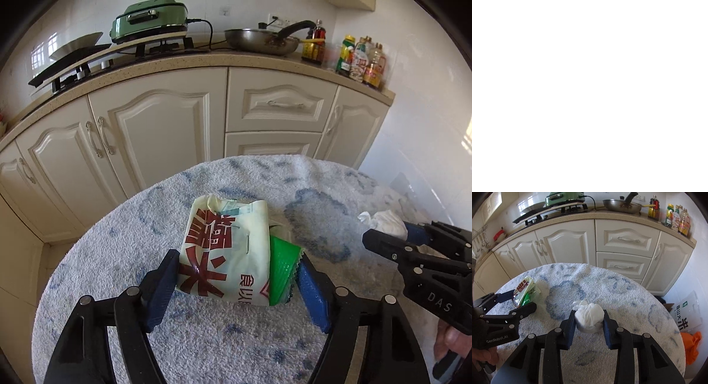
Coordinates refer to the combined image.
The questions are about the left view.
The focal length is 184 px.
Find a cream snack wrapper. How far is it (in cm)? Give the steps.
Pixel: (223, 251)
Endpoints: (182, 243), (270, 254)
Size in the image = √((270 − 182)² + (254 − 243)²) = 89 px
Actual size ≈ 5.2 cm
Depth = focal length × actual size / size in the image = 184 × 5.2 / 89 = 10.8 cm
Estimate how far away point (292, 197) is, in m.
0.149
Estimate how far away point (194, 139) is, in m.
0.490
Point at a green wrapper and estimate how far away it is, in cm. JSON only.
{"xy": [281, 274], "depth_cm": 9.2}
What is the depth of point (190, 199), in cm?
13.9
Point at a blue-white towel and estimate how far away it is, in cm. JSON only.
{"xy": [206, 339], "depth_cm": 8.0}
